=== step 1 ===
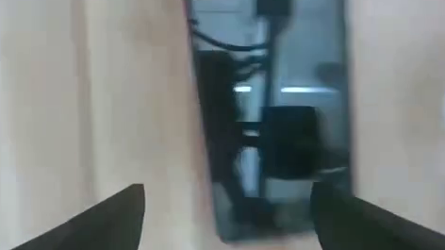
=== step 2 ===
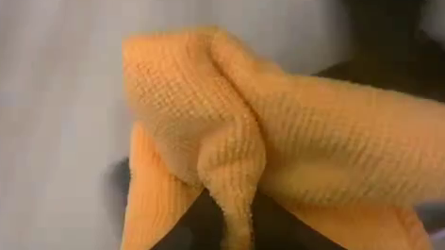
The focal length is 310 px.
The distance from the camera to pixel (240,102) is 3.7 inches.
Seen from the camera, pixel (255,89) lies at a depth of 3.7 inches.
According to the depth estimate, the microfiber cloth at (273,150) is 3.7 inches from the camera.
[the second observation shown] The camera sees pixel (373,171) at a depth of 3.4 inches.
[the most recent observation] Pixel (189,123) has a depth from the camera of 3.6 inches.
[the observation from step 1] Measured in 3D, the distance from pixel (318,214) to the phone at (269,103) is 2.6 inches.
